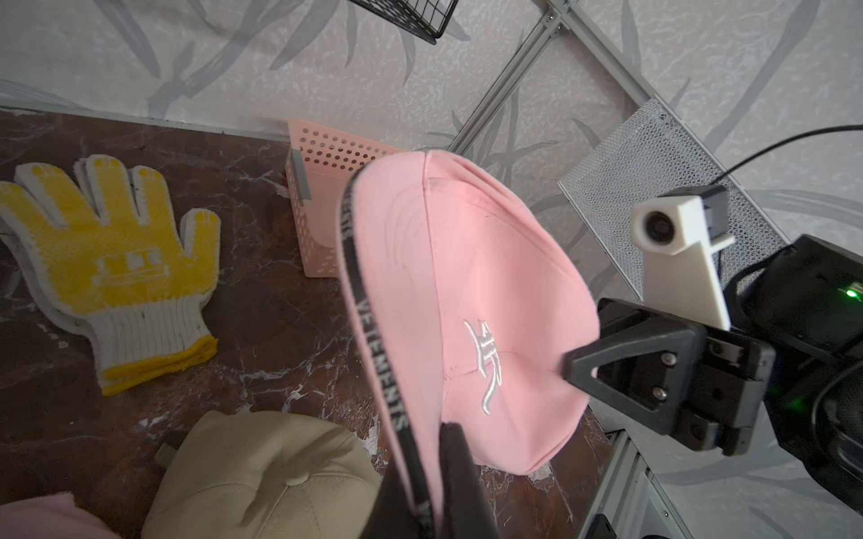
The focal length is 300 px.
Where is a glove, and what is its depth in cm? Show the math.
Location: (121, 285)
Opposite edges: (85, 160), (163, 373)
Size in pixels = √((163 - 85)² + (373 - 160)²) = 227 px
Physical size ≈ 23.0 cm
Depth = focal length · physical size / size in pixels = 300 · 23.0 / 227 = 30.4 cm
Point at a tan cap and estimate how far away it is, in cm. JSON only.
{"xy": [268, 474], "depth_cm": 21.8}
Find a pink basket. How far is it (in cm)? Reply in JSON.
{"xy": [334, 154], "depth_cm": 49.6}
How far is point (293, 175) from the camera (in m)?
0.389
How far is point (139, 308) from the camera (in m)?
0.278
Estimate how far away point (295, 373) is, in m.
0.341
